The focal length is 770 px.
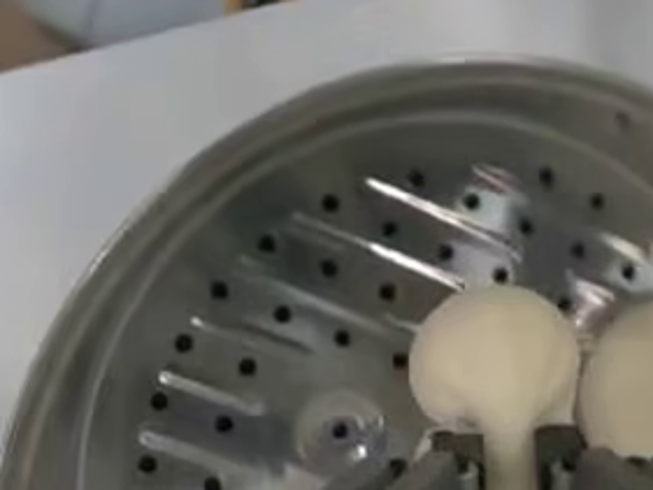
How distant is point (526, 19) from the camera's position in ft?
1.528

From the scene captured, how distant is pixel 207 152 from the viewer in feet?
0.772

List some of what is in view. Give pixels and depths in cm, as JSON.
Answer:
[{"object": "tray", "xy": [256, 356], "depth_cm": 30.3}]

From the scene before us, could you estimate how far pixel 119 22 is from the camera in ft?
3.093

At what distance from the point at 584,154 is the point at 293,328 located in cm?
13.5

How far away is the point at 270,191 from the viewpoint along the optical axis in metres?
0.300

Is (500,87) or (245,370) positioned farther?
(245,370)

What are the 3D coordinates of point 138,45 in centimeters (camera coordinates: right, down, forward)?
(-10.2, -11.1, 45.6)

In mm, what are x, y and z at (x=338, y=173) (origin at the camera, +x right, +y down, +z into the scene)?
(6, -28, 304)

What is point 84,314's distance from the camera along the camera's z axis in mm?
236

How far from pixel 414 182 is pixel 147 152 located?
197 mm

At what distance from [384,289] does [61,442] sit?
0.125 m

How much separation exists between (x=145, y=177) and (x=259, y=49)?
0.318 ft

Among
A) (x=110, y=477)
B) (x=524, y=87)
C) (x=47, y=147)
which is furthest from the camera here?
(x=47, y=147)

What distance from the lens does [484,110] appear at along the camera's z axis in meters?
0.291

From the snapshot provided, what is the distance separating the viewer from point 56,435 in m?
0.257

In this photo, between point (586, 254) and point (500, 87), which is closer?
point (500, 87)

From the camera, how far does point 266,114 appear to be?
24.0 cm
